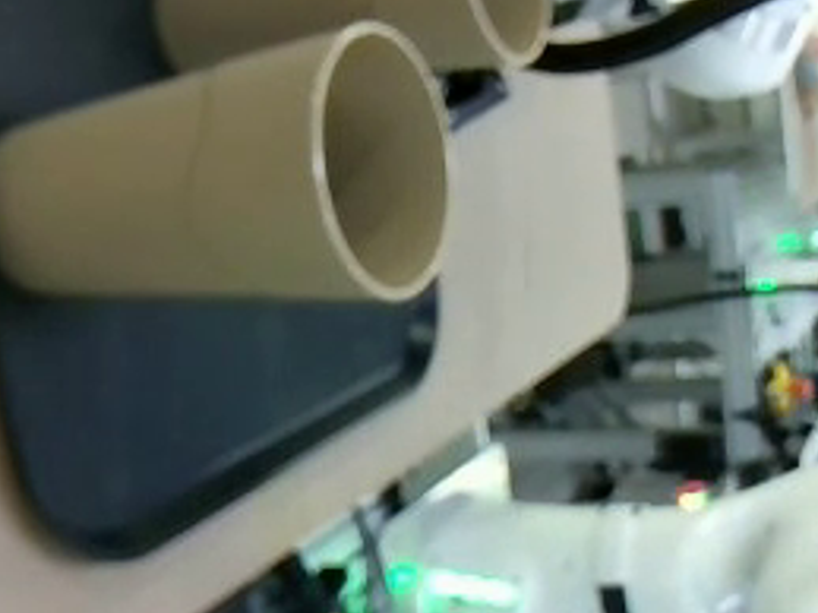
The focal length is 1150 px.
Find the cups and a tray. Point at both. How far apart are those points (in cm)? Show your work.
Cups: at (219, 165), depth ≈ 33.4 cm
Tray: at (206, 406), depth ≈ 52.1 cm
Difference across the image ≈ 8.7 cm
Depth difference = 52.1 - 33.4 = 18.7 cm
Straight-line distance = sqrt(difference across the image^2 + depth difference^2) = sqrt(8.7^2 + 18.7^2) = 20.6 cm
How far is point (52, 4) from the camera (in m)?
0.433
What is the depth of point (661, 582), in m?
0.891
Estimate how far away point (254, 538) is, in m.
0.548
